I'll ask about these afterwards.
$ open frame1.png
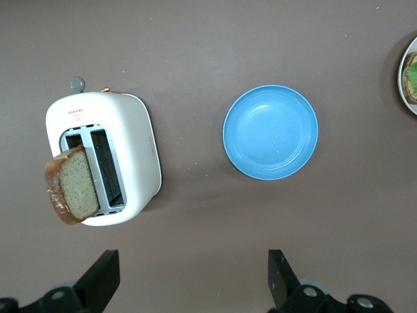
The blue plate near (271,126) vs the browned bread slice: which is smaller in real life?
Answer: browned bread slice
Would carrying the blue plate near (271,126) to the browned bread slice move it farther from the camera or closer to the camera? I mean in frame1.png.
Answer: closer
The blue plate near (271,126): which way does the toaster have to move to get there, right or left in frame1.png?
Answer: right
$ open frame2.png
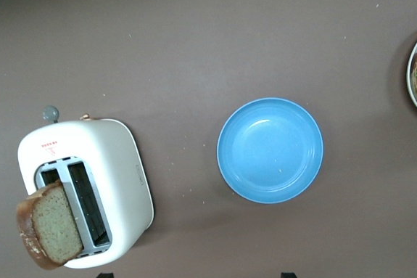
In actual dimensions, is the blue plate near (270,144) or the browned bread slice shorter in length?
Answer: browned bread slice
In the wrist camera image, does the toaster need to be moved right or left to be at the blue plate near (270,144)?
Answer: right
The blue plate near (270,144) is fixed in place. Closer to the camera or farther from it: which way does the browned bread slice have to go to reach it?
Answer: farther
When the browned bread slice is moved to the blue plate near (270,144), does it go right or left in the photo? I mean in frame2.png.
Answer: right
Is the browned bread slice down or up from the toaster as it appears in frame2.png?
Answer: down
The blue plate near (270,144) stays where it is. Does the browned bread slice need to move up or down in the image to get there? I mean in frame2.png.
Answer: up
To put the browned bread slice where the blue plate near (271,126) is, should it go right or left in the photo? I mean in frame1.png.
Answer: right
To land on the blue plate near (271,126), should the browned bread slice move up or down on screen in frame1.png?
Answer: up
